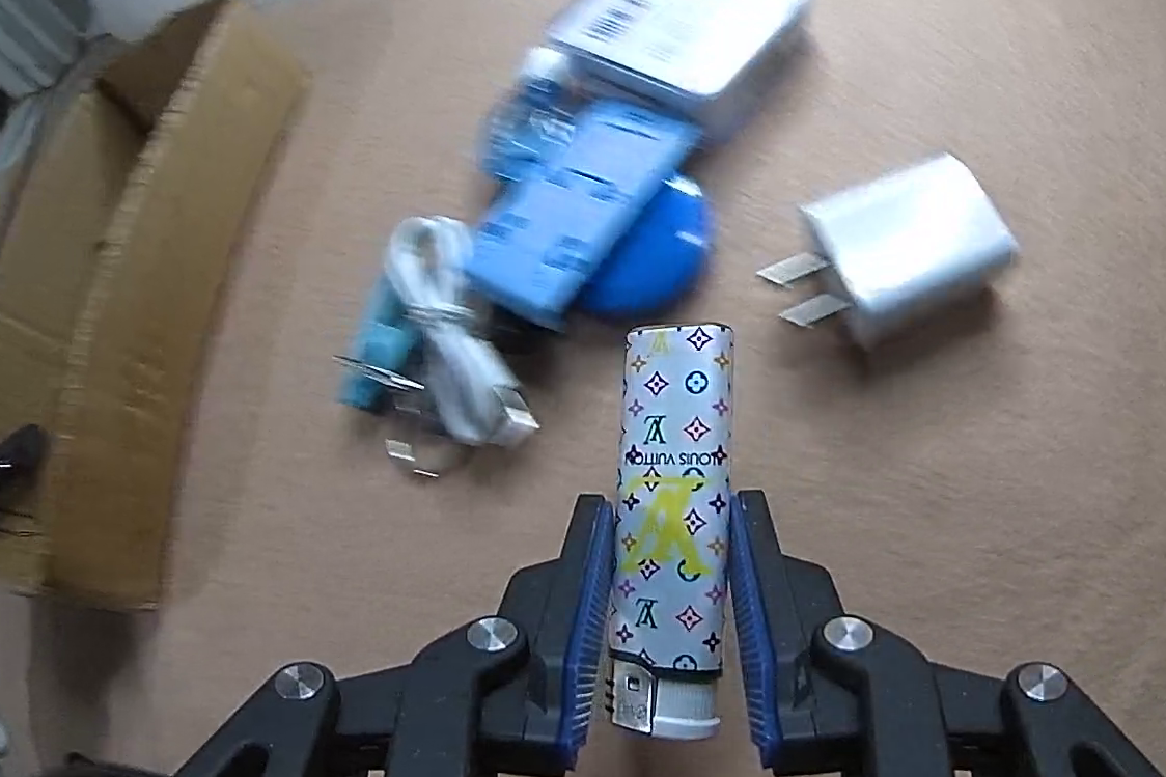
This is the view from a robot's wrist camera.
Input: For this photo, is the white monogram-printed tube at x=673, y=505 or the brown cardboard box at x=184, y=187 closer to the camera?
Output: white monogram-printed tube
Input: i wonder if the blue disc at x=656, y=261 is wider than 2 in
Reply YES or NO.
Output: NO
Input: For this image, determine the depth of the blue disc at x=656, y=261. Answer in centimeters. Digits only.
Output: 17
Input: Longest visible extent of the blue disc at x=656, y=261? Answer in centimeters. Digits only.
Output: 4
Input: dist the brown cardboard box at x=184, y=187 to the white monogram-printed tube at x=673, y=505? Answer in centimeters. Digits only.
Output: 22
